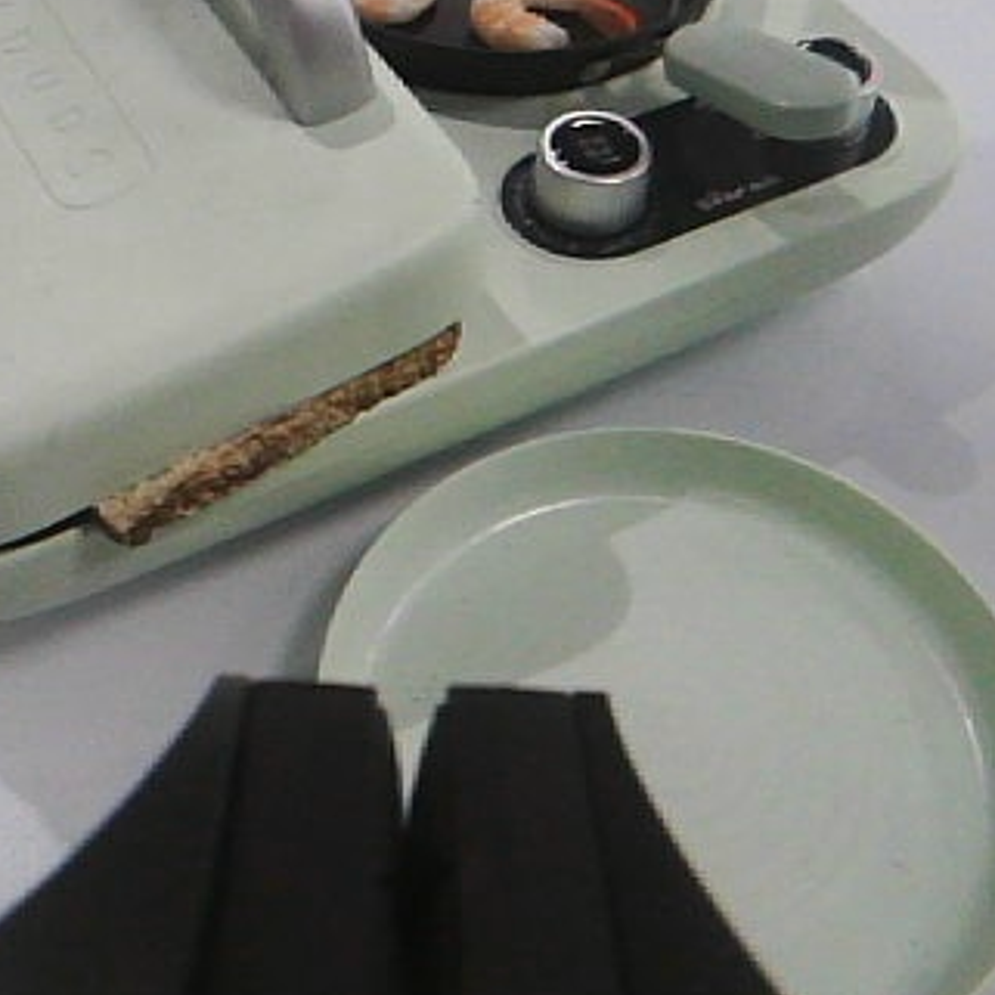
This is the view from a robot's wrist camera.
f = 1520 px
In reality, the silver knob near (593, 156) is 3.3cm wide.
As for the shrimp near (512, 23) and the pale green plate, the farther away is the shrimp.
